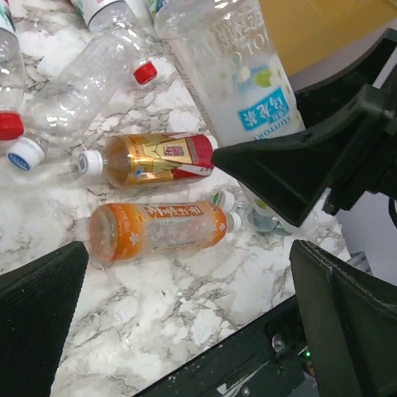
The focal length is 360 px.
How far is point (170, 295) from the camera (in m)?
0.47
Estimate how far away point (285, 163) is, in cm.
22.8
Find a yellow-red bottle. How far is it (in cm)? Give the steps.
Position in the image: (153, 159)
Edges: (145, 134), (147, 185)
Span in the image = sqrt((147 - 145)^2 + (185 - 134)^2) = 51 px
Real span: about 6.3 cm
Depth = focal length * real span / span in the image = 360 * 6.3 / 51 = 44.5 cm
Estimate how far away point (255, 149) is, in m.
0.23
